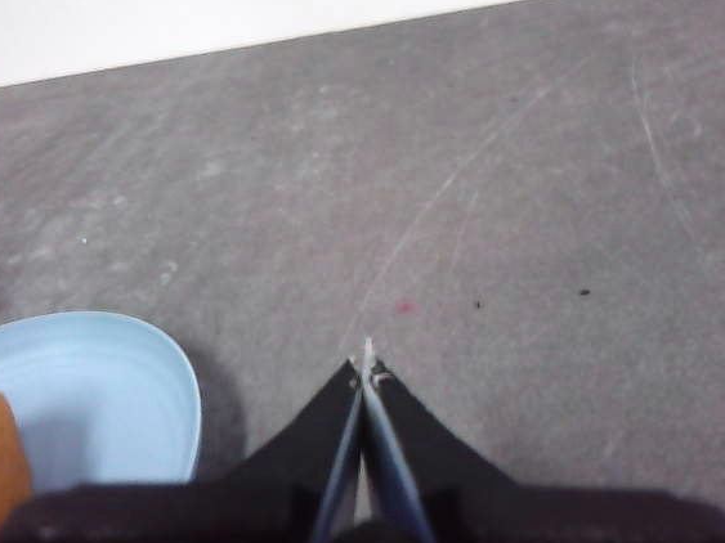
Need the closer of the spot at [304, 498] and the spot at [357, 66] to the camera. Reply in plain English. The spot at [304, 498], I think.
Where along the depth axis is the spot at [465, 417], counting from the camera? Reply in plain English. 0.244 m from the camera.
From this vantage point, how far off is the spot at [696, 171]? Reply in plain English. It's 0.349 m away.
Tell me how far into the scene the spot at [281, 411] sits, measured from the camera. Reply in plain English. Its depth is about 0.265 m.
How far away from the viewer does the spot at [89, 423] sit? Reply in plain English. Close to 0.274 m.
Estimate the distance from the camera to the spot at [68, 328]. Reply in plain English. The spot at [68, 328] sits about 0.305 m away.
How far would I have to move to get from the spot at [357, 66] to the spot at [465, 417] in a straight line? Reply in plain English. Roughly 0.451 m in a straight line.
